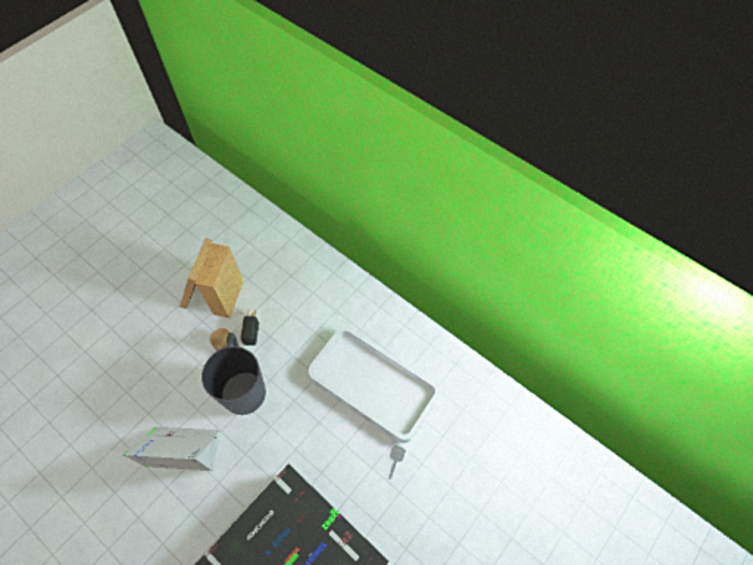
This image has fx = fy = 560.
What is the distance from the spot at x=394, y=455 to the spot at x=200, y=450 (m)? 0.299
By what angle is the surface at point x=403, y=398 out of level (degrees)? 0
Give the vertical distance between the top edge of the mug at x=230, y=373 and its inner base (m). 0.100
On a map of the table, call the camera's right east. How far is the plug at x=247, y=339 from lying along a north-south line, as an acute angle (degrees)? 0
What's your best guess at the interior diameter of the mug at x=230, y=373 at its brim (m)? 0.084
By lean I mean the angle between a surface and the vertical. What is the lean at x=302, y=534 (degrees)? 90
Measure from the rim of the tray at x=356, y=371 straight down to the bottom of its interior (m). 0.024
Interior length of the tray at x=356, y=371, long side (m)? 0.191
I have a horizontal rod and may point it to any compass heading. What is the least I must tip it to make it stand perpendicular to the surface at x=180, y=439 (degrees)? 34
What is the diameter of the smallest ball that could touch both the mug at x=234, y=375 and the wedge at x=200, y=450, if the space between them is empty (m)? 0.032
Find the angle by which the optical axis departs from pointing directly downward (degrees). 28
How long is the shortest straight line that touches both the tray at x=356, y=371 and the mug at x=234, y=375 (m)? 0.075
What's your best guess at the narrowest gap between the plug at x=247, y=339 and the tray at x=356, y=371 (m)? 0.109
